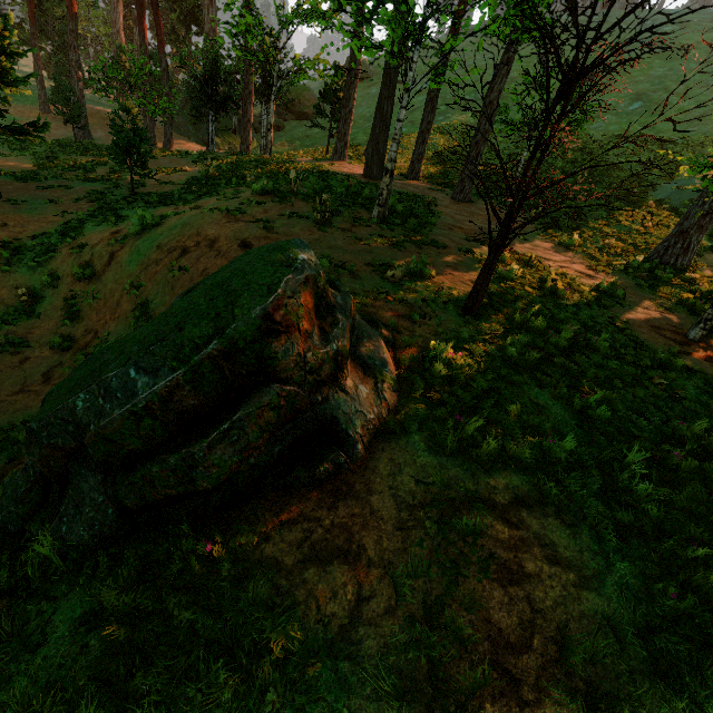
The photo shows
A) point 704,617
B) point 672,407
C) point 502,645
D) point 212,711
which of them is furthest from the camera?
point 672,407

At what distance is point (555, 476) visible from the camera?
154 inches

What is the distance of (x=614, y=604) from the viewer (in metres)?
3.05

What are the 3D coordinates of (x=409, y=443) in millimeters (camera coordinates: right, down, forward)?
(607, 1003, 4090)

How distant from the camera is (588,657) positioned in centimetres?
269

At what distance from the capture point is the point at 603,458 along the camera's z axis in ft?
13.9

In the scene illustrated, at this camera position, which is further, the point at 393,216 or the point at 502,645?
the point at 393,216

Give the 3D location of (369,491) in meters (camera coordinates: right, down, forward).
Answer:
(0.13, 1.37, 3.62)

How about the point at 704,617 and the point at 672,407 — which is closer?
the point at 704,617

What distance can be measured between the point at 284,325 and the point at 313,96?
53.8m

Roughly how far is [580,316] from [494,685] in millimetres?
7177

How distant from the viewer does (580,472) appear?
163 inches

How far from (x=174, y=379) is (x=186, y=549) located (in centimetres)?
166

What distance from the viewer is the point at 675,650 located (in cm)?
272

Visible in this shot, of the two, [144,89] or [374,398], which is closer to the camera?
[374,398]

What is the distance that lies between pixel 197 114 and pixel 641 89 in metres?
40.3

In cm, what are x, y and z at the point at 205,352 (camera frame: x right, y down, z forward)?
(-121, -3, 286)

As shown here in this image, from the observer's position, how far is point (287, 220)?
961 cm

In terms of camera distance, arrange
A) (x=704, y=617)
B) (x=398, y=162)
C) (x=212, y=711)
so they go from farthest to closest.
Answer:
(x=398, y=162) > (x=704, y=617) > (x=212, y=711)

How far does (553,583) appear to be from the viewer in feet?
10.2

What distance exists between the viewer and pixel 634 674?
8.77 ft

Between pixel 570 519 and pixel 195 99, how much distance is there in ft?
119

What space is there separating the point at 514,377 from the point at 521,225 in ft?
8.07
